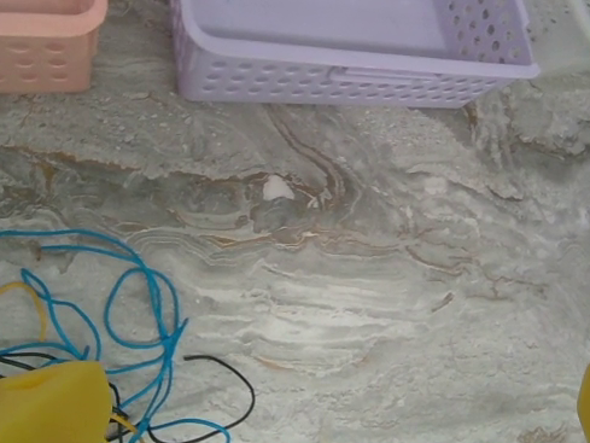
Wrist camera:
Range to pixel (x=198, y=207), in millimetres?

Depth: 299mm.

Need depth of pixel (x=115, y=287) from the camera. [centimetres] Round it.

Its depth is about 27cm.

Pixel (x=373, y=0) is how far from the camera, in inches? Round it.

15in.

